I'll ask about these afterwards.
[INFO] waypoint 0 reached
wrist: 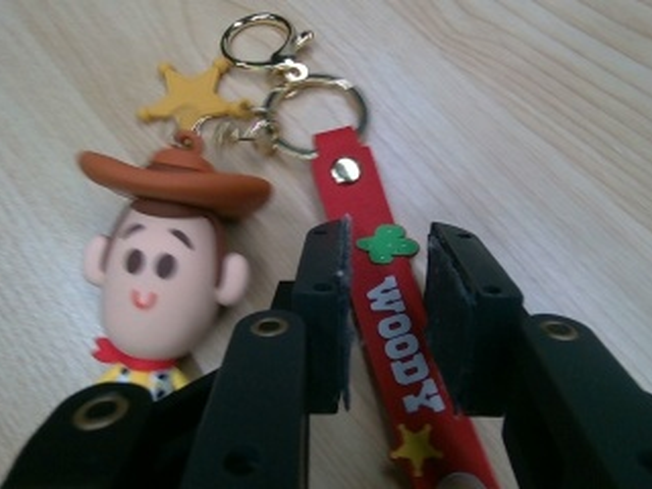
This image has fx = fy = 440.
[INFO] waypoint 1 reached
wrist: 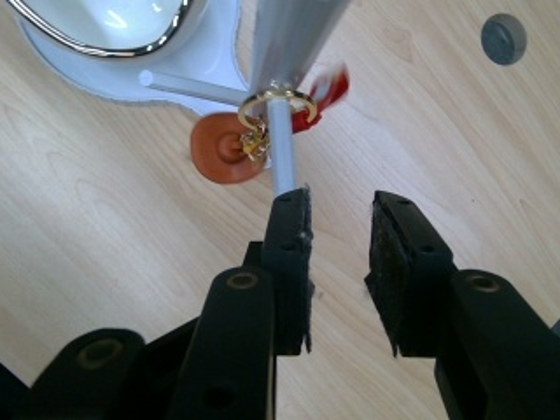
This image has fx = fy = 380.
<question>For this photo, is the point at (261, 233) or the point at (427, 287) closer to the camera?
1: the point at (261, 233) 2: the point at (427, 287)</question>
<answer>2</answer>
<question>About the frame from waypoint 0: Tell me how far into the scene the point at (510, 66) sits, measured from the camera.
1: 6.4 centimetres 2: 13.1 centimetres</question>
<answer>2</answer>
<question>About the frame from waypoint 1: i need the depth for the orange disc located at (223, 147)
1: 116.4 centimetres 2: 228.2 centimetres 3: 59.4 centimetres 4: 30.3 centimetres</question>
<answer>4</answer>
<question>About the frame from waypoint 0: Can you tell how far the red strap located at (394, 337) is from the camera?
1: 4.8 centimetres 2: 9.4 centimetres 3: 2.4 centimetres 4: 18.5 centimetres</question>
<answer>2</answer>
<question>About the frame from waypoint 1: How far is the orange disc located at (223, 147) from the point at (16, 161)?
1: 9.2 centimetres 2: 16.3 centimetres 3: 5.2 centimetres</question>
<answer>2</answer>
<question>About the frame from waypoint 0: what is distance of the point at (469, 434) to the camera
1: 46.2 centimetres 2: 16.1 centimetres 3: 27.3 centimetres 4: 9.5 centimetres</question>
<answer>4</answer>
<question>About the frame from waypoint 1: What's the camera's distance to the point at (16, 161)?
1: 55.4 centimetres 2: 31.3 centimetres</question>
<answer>2</answer>
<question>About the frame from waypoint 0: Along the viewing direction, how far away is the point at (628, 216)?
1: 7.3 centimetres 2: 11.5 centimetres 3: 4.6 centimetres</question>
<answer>2</answer>
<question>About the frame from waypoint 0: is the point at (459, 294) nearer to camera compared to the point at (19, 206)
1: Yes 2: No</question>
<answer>1</answer>
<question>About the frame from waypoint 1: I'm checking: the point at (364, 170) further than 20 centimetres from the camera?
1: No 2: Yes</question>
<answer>2</answer>
